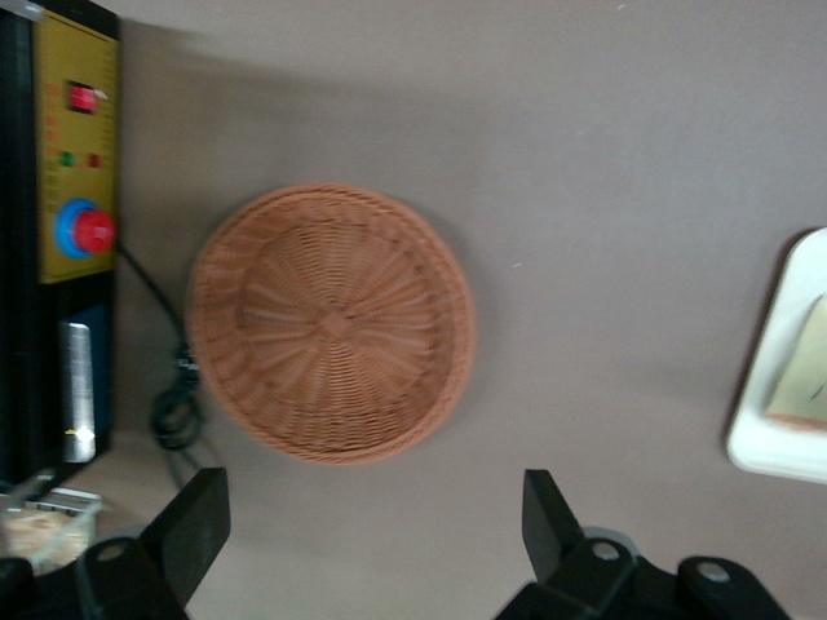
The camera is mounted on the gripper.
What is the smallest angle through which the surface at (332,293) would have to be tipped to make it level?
3 deg

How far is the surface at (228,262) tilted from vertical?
30 deg

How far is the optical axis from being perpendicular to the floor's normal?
75 deg

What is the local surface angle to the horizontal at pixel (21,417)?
34 deg

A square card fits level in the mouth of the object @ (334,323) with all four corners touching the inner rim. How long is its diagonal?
10.8 inches

